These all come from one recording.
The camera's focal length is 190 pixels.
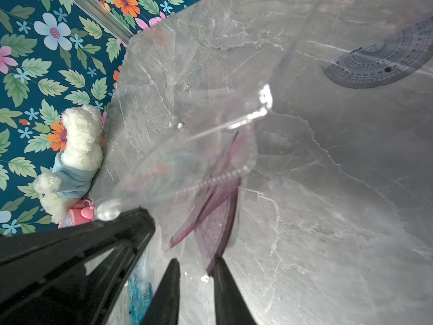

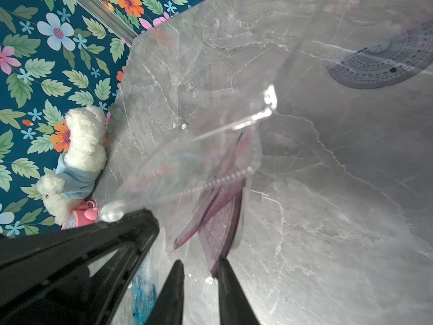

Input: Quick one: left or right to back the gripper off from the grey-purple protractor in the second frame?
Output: left
